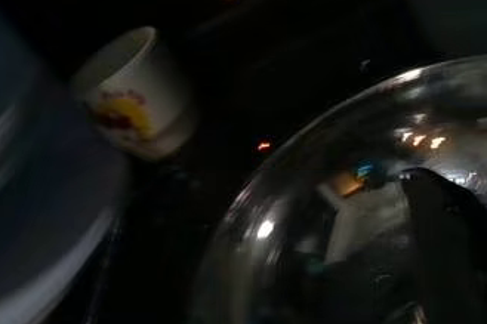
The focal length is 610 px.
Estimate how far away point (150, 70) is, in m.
0.447
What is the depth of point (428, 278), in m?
0.080
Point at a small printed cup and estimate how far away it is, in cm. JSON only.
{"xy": [131, 85], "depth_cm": 44.2}
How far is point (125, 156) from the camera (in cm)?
46.2
